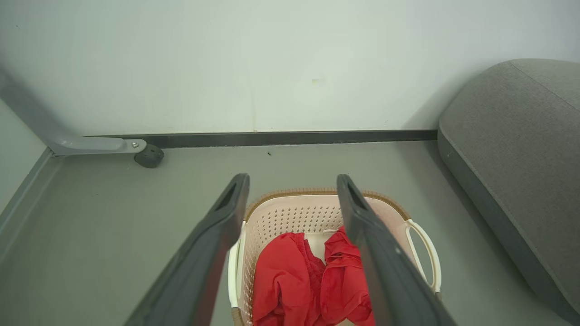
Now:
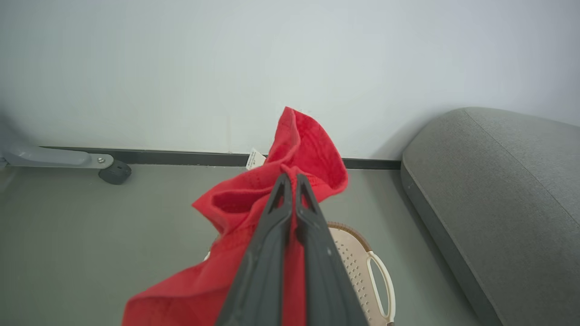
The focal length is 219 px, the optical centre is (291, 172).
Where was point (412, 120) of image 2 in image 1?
[448, 81]
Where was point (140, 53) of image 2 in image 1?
[161, 32]
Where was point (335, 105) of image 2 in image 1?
[362, 70]
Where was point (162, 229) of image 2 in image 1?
[196, 207]
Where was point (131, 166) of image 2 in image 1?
[163, 150]
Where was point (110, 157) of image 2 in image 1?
[143, 142]
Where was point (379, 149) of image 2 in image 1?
[411, 118]
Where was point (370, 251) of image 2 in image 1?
[409, 220]
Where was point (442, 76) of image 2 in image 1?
[482, 26]
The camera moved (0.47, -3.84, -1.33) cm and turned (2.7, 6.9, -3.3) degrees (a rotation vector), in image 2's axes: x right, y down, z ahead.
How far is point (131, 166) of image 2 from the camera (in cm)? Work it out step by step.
Match in image 1: (163, 150)
Lens distortion: small
Corrected for the turn = (163, 150) rotated by (-2.7, -6.9, 3.3) degrees = (127, 150)
Parallax in y = 150 - 166 = -16 px
Pixels from centre = 150 - 172 = -22 px
Depth = (focal length · move down - pixels from centre · move ahead) / parallax = (219 · (-3.84) - (-22) · (-1.33)) / (-16) = (-840.96 - 29.26) / (-16) = -870.22 / (-16) = 54.4 cm
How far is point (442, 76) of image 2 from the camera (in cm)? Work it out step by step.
Match in image 1: (482, 26)
Lens distortion: too large to triangulate
Depth ≈ 52.6 cm
